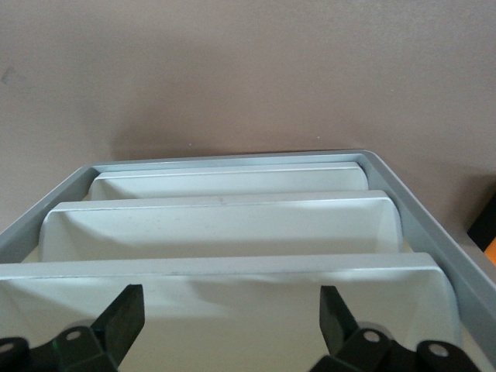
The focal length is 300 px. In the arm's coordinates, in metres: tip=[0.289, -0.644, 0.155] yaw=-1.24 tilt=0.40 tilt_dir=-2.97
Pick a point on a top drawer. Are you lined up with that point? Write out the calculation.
Top drawer: at (225, 283)
Going straight down, the gripper lands at: (232, 299)
Error right in the image ≈ -0.003 m
Error up in the image ≈ 0.013 m
Image right, in the arm's axes = (cos(yaw), sin(yaw)) = (cos(-1.24), sin(-1.24)) = (0.325, -0.946)
Image up, in the arm's axes = (-sin(yaw), cos(yaw)) = (0.946, 0.325)
Move = error right × image right + error up × image up = -0.003 × (0.325, -0.946) + 0.013 × (0.946, 0.325) = (0.011, 0.007) m
Target = tip + move = (0.289, -0.644) + (0.011, 0.007) = (0.300, -0.637) m
Distance to move = √(0.011² + 0.007²) = 0.013 m
Lined up (within 0.02 m)? 0.013 < 0.02, so yes
